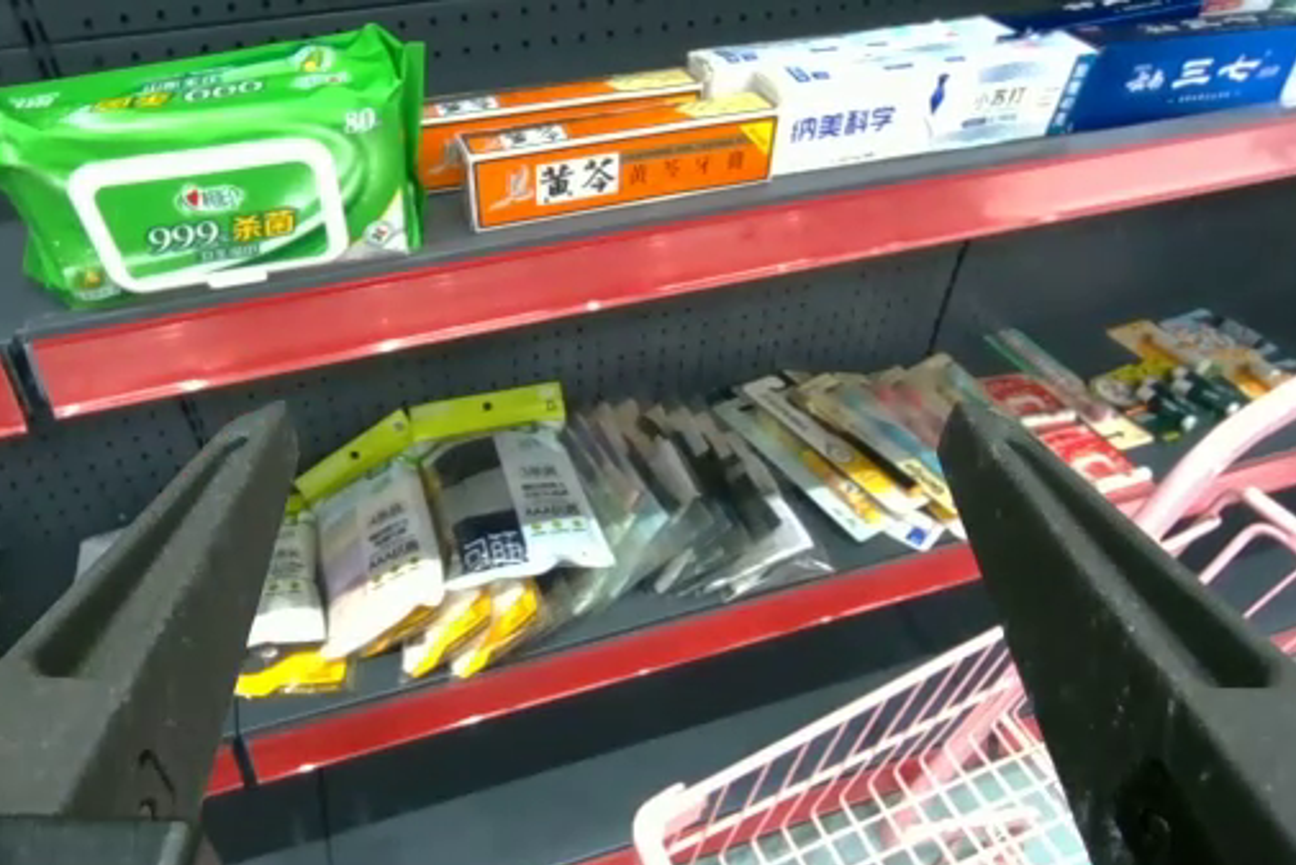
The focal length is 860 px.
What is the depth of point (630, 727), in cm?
107.3
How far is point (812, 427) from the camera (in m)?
0.89
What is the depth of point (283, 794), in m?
1.02
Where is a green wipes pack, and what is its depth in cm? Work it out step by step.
Pixel: (201, 170)
Endpoints: (12, 202), (418, 137)
Apparent size = sqrt((418 - 12)^2 + (202 - 137)^2) = 411 px
True size ≈ 18.3 cm
Distance from the camera = focal length * true size / apparent size = 860 * 18.3 / 411 = 38.3 cm
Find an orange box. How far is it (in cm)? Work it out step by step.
Pixel: (560, 168)
Endpoints: (468, 183), (772, 137)
Apparent size = sqrt((772 - 468)^2 + (183 - 137)^2) = 307 px
True size ≈ 17.8 cm
Distance from the camera = focal length * true size / apparent size = 860 * 17.8 / 307 = 49.9 cm
